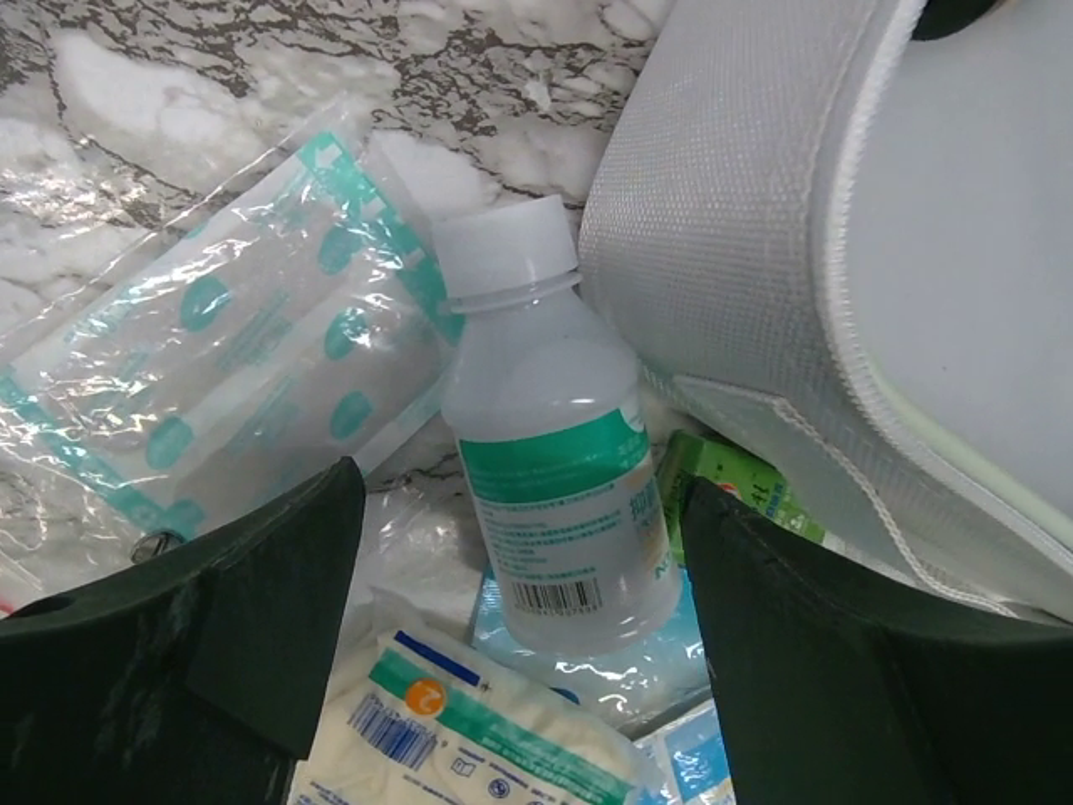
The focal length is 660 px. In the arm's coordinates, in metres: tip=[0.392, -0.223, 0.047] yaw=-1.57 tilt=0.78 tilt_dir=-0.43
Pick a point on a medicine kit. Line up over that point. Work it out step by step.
Medicine kit: pixel (755, 220)
Spot straight below the gripper: (512, 493)
Error right in the picture ≈ 0.022 m
Error up in the picture ≈ 0.055 m
Picture right, in the arm's axes = (cos(yaw), sin(yaw)) = (cos(-1.57), sin(-1.57)) = (0.001, -1.000)
Picture up, in the arm's axes = (-sin(yaw), cos(yaw)) = (1.000, 0.001)
Move = error right × picture right + error up × picture up = 0.022 × (0.001, -1.000) + 0.055 × (1.000, 0.001) = (0.055, -0.022) m
Target = tip + move = (0.392, -0.223) + (0.055, -0.022) = (0.447, -0.245) m
Length of the move = √(0.055² + (-0.022)²) = 0.059 m
Lined up before moving (within 0.02 m)? 0.059 ≥ 0.02, so no
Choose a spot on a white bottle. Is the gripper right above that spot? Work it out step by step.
White bottle: pixel (545, 455)
Spot straight below the gripper: (512, 493)
Error right in the picture ≈ 0.002 m
Error up in the picture ≈ 0.012 m
Picture right, in the arm's axes = (cos(yaw), sin(yaw)) = (cos(-1.57), sin(-1.57)) = (0.001, -1.000)
Picture up, in the arm's axes = (-sin(yaw), cos(yaw)) = (1.000, 0.001)
Move = error right × picture right + error up × picture up = 0.002 × (0.001, -1.000) + 0.012 × (1.000, 0.001) = (0.012, -0.002) m
Target = tip + move = (0.392, -0.223) + (0.012, -0.002) = (0.404, -0.225) m
Length of the move = √(0.012² + (-0.002)²) = 0.012 m
Lined up (within 0.02 m)? 0.012 < 0.02, so yes
